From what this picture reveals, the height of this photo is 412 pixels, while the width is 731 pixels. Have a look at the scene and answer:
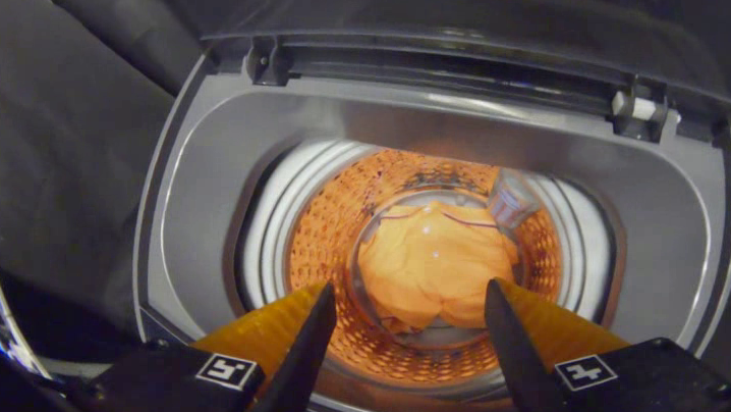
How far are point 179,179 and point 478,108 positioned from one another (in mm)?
212

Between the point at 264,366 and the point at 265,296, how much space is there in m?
0.161

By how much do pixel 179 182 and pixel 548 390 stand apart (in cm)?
25.2

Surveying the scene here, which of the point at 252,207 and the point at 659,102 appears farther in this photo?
the point at 252,207

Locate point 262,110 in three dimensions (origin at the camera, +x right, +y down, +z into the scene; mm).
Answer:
(-79, -77, 225)

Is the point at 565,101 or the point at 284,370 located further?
the point at 565,101

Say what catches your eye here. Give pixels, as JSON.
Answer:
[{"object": "single perforated drum", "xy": [327, 236]}]

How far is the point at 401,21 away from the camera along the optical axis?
0.468 ft

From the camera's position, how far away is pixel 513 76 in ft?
0.499

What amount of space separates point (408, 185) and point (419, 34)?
0.438ft

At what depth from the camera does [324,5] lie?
14.2 cm

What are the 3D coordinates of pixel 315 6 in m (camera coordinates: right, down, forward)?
(-0.032, -0.119, 0.144)

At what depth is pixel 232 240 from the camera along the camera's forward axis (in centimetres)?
25.1

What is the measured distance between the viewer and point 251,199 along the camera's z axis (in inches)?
10.41

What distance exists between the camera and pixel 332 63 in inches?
7.35

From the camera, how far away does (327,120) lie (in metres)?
0.220

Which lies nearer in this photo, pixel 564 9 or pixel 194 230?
pixel 564 9

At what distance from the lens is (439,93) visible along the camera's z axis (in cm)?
16.9
